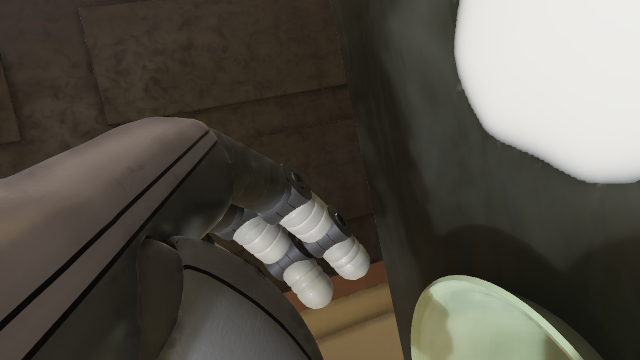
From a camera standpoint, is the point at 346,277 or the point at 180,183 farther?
the point at 346,277

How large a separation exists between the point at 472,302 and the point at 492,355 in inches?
0.94

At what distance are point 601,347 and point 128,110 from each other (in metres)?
1.01

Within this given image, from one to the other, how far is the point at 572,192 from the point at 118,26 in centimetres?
104.4

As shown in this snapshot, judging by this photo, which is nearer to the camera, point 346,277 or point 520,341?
point 520,341

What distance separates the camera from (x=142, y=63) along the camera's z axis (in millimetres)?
1022

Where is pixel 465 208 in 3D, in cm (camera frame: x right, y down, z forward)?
(5.0, 1.0, 17.0)

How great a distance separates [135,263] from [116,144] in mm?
32

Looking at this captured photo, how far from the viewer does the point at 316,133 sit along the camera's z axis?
1.17m

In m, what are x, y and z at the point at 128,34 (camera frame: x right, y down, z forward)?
(-0.391, -0.297, 1.012)

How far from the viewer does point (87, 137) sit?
988 mm

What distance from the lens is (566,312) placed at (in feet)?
0.46

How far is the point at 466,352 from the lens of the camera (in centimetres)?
17.7

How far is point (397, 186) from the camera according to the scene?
0.21 metres

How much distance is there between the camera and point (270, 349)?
0.08 metres

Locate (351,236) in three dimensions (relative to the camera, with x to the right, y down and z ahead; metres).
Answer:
(0.012, 0.021, 0.183)

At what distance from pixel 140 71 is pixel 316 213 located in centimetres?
95.6

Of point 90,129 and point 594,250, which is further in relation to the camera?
point 90,129

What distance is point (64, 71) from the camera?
97.3 centimetres

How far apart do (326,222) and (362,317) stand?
110.2cm

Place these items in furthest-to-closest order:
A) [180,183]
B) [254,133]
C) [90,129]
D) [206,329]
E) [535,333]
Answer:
[254,133]
[90,129]
[535,333]
[180,183]
[206,329]

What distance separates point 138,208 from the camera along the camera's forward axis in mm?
79

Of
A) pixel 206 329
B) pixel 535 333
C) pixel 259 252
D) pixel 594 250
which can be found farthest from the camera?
pixel 259 252
